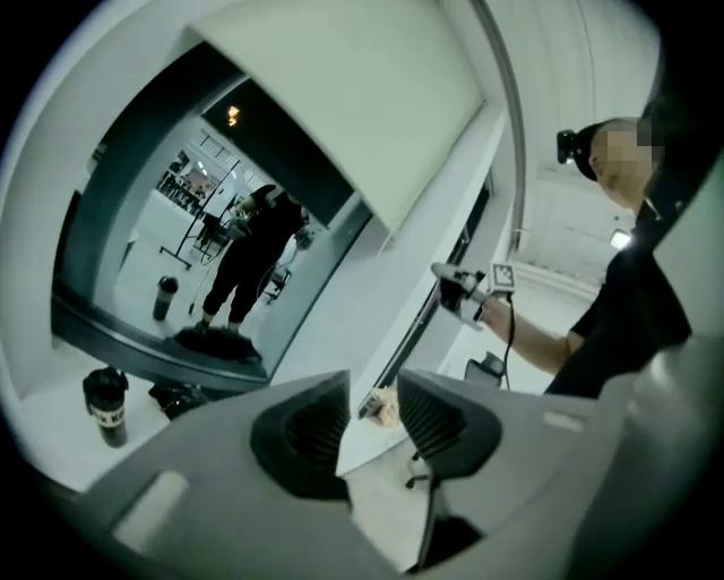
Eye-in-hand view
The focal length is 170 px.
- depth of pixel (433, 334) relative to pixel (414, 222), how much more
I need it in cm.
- 53.7 centimeters
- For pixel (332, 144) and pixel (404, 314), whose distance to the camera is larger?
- Pixel (404, 314)
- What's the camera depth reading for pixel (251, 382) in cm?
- 50.2 centimeters
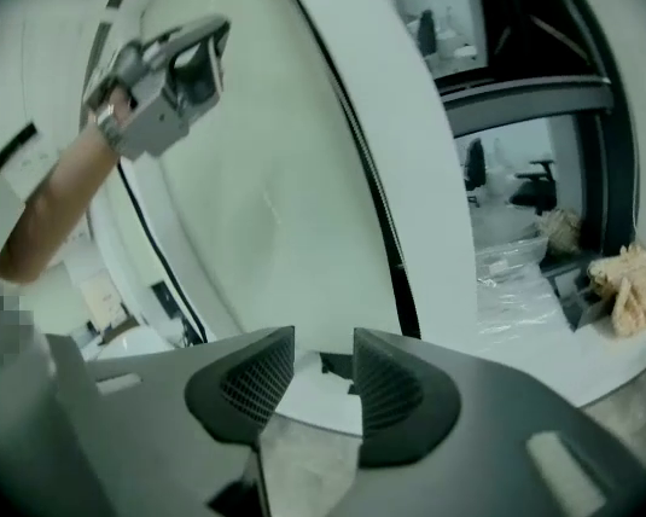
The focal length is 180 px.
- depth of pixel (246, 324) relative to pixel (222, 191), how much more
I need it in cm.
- 27.9 centimeters
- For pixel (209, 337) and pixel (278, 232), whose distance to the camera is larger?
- Pixel (209, 337)
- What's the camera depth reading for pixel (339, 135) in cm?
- 23.5 centimeters
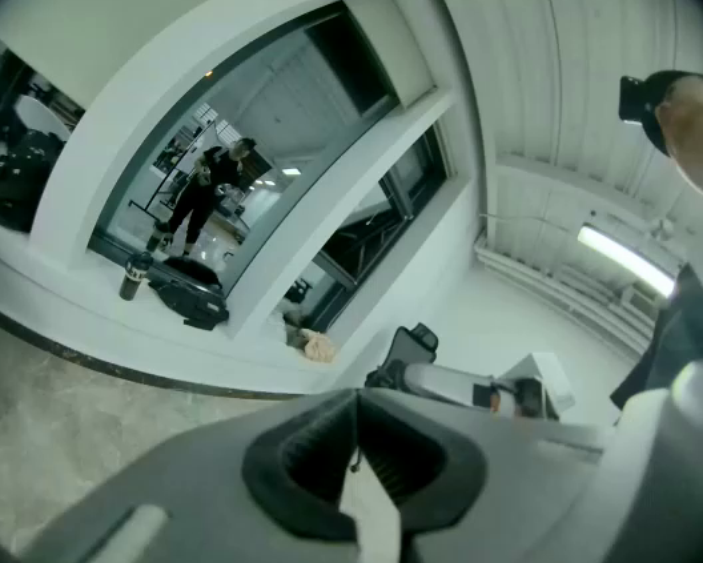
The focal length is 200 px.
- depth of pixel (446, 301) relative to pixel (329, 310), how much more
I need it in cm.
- 88.9 centimeters
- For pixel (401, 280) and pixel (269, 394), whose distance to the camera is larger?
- Pixel (401, 280)
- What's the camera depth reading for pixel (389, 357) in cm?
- 151.8 centimeters
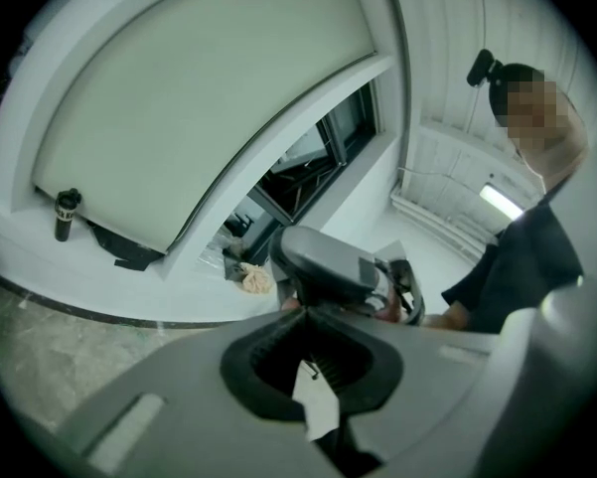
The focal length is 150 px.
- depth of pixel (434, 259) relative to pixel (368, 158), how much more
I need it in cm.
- 56.3 centimeters
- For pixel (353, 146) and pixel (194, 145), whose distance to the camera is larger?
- Pixel (353, 146)
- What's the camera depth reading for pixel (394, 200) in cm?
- 193.5 centimeters
